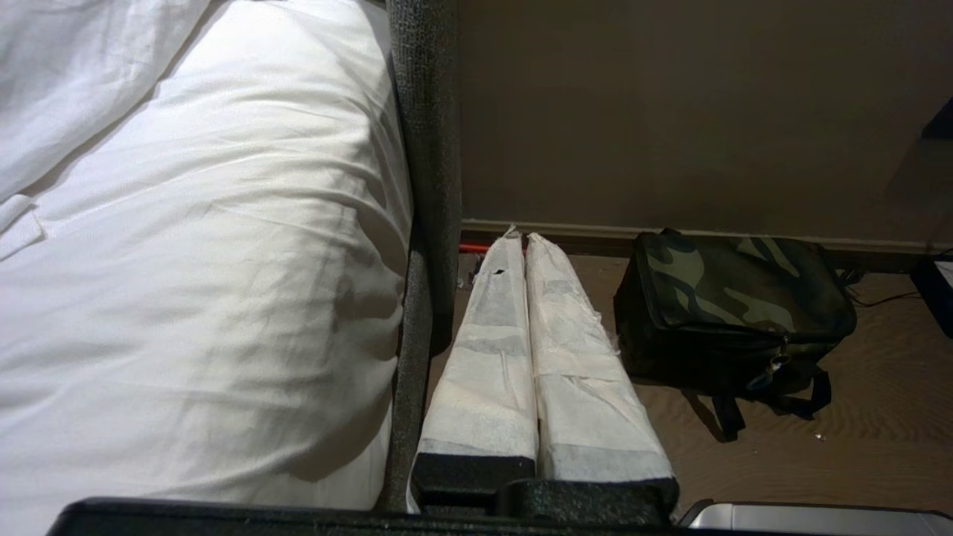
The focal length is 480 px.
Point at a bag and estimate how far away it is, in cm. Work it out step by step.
Position in the image: (735, 313)
Edges: (725, 439), (740, 237)
Apparent size = √((740 − 725)² + (439 − 237)²) = 203 px
Actual size ≈ 33.5 cm
Depth = focal length × actual size / apparent size = 480 × 33.5 / 203 = 79.2 cm
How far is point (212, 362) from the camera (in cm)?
23.5
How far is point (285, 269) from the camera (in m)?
0.28
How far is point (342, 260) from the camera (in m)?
0.33
